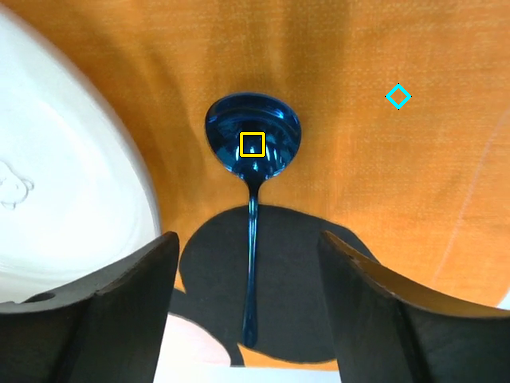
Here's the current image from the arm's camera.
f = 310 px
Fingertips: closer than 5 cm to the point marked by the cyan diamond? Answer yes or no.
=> No
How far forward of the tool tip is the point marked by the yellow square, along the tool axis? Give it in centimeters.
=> 1.5 cm
